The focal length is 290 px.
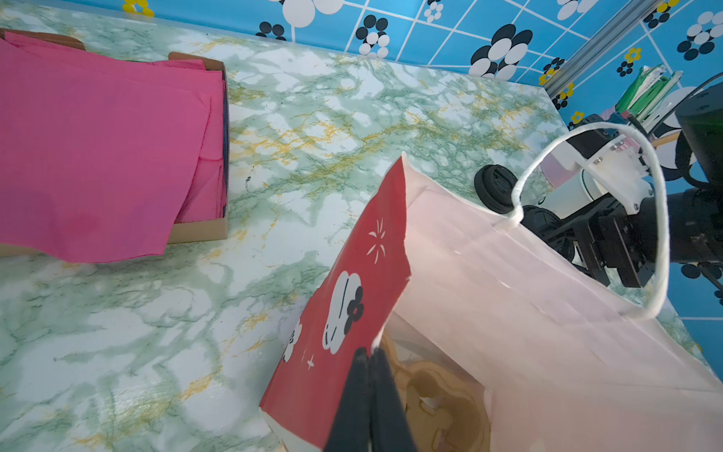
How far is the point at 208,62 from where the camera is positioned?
1.163 ft

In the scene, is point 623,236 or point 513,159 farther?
point 513,159

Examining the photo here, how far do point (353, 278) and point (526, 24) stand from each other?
74.5 centimetres

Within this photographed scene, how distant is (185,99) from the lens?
337 millimetres

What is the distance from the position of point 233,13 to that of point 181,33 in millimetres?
91

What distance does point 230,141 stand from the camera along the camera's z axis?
1.145ft

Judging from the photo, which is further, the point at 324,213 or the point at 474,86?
the point at 474,86

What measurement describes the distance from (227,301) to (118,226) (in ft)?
0.392

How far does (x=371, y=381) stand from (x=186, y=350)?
0.284 metres

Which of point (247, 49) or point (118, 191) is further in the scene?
point (247, 49)

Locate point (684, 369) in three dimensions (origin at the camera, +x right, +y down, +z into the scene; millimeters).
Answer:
(189, 78, 173)

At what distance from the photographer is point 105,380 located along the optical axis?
0.883ft

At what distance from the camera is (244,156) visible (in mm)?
384

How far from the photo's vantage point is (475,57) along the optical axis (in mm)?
650

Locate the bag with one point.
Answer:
[563,315]

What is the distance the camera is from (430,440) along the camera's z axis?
1.118 ft

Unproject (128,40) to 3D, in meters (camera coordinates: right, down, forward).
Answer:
(-0.322, -0.241, 0.384)

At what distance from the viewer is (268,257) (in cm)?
35.1
